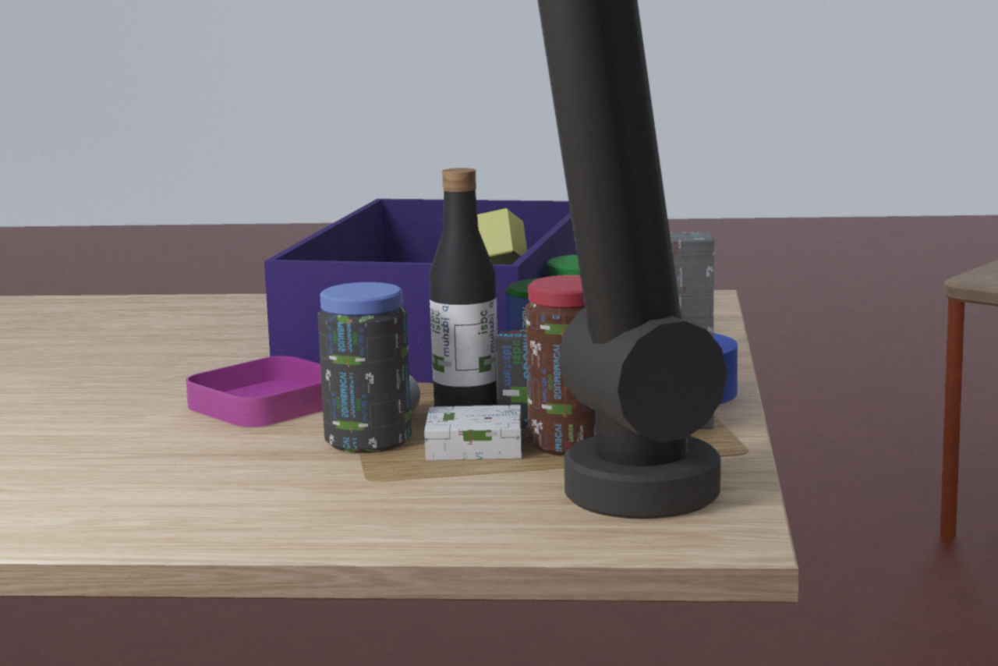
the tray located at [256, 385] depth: 1.7 metres
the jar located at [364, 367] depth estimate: 1.5 metres
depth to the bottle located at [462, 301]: 1.5 metres
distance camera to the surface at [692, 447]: 1.4 metres
